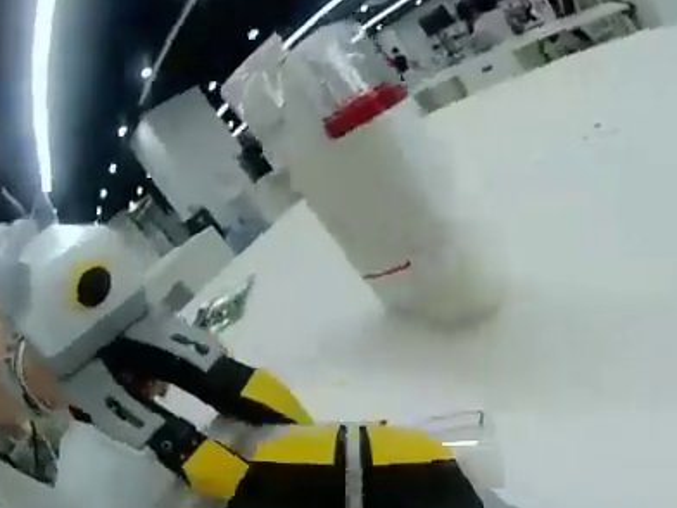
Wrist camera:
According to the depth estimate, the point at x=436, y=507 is six centimetres from the camera.
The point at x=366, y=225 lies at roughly nineteen centimetres from the camera.
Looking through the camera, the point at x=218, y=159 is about four hundred seventy-four centimetres away.
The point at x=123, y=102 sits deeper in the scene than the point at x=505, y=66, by one hundred eighty-six centimetres.
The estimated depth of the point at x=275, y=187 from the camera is three hundred eighty-three centimetres.
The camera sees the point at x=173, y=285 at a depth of two hundred centimetres.
